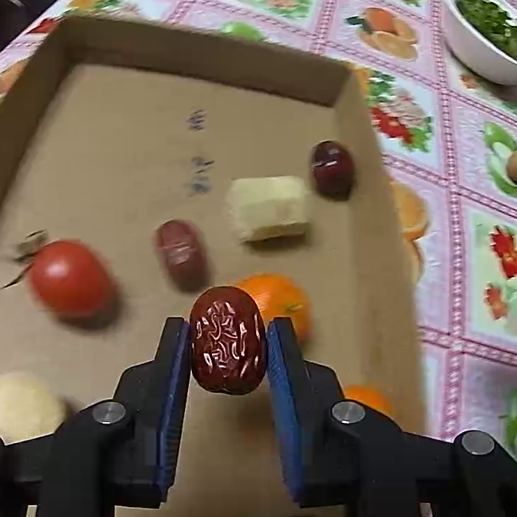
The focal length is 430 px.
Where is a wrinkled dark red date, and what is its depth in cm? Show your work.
Location: (227, 327)
Opposite edges: (226, 286), (230, 393)
Apparent size = sqrt((230 - 226)^2 + (393 - 286)^2) = 107 px
Real size: about 3.1 cm
Distance = focal length * real size / apparent size = 430 * 3.1 / 107 = 12.5 cm
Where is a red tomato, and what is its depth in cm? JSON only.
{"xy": [68, 277], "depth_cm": 15.8}
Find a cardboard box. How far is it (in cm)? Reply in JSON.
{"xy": [114, 132], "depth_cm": 24.4}
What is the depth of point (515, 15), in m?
0.376
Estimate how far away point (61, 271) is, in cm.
15.8
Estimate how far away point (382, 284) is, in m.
0.198
